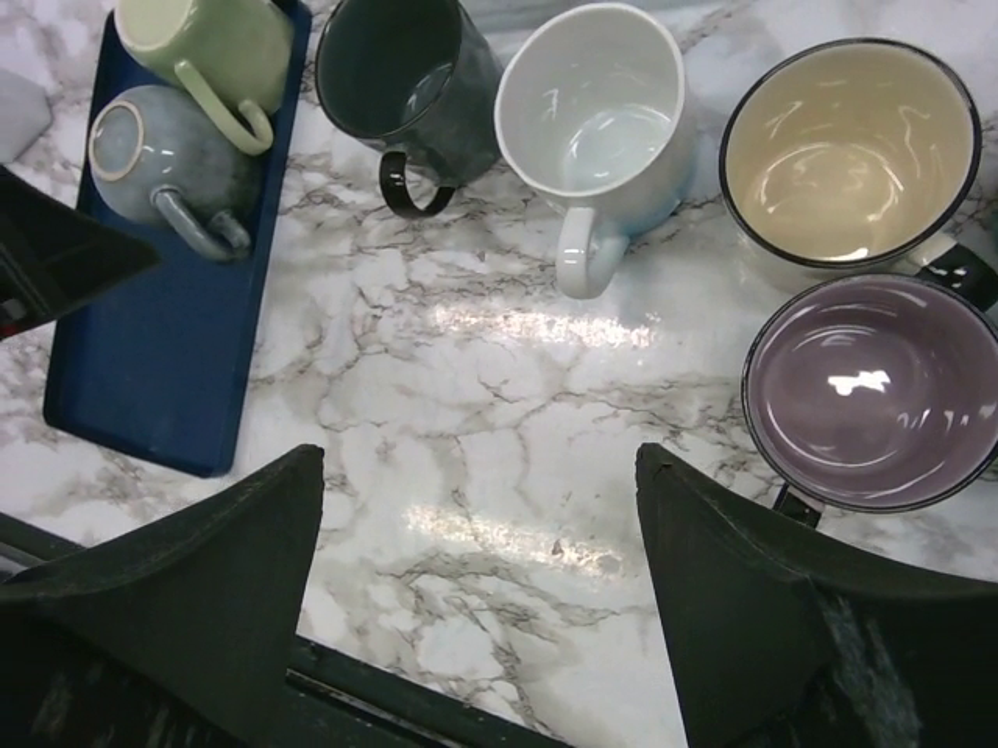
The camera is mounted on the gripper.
the mauve glazed ceramic mug at column 870, row 374 offset from the jaw tips along pointing direction: 10.8 cm
lateral gap from the fingertips to the mauve glazed ceramic mug at column 870, row 374: 18.5 cm to the right
forward reach from the jaw tips to the navy rectangular tray at column 150, row 362: 24.8 cm
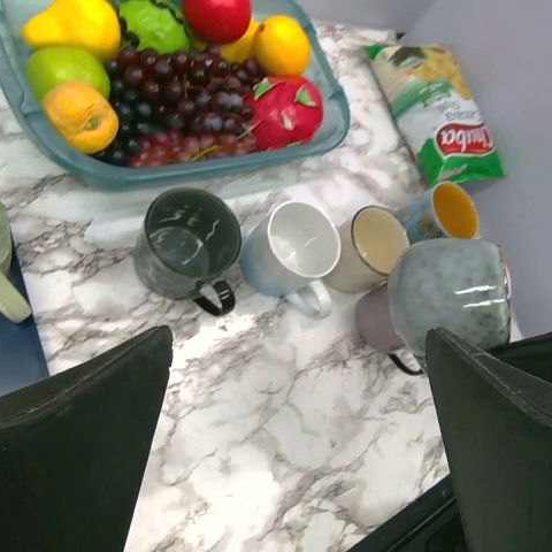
the mug at column 292, row 250 offset from the jaw tips along pointing direction: 29.5 cm
lateral gap from the fingertips to the mug at column 292, row 250: 2.3 cm to the left
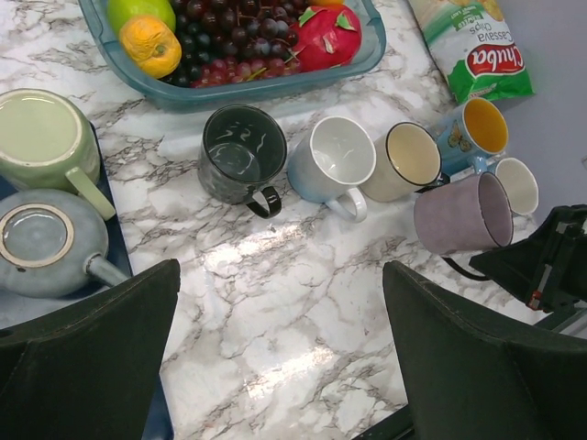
the navy rectangular tray at column 16, row 309 offset from the jaw tips along pointing direction: 7.5 cm
lateral gap from the fingertips to the navy rectangular tray at column 16, row 309: 26.1 cm to the left
